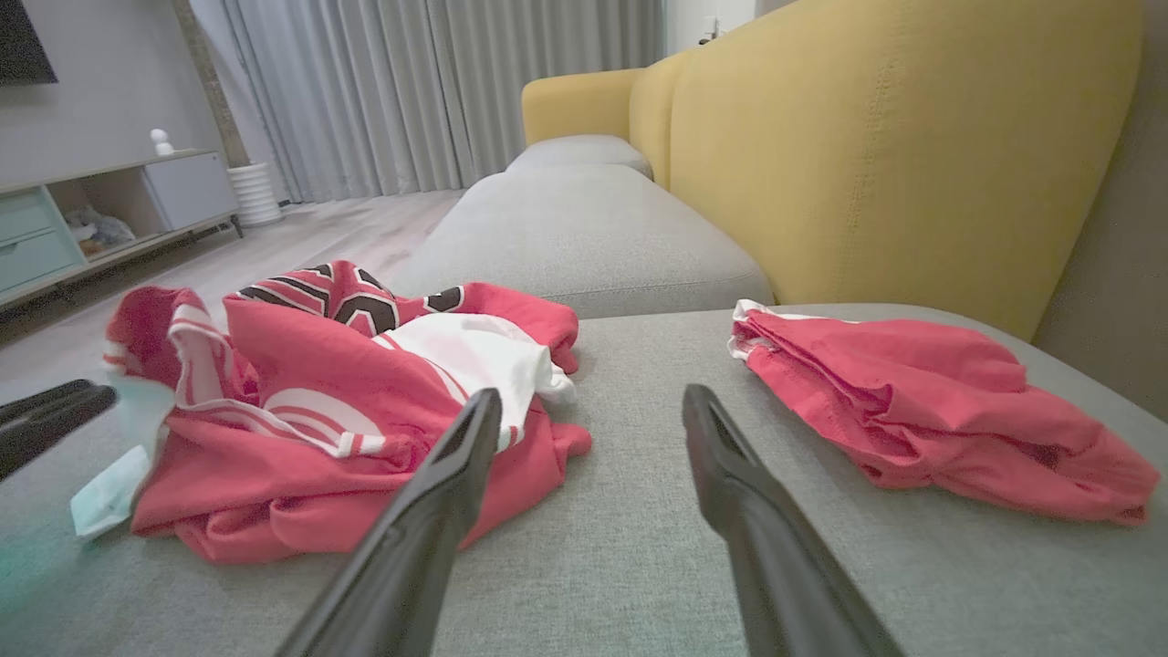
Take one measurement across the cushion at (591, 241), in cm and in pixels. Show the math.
True span ≈ 50.5 cm
Endpoints: (422, 245), (728, 238)
Span in pixels = √((728 - 422)² + (245 - 238)²) = 306 px
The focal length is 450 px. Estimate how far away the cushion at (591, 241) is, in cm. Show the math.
Depth = focal length · true span / span in pixels = 450 · 50.5 / 306 = 74.3 cm
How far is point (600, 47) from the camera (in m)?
3.065
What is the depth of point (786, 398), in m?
0.240
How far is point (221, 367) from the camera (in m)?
0.215
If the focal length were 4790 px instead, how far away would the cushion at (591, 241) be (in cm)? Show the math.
Depth = focal length · true span / span in pixels = 4790 · 50.5 / 306 = 790.5 cm
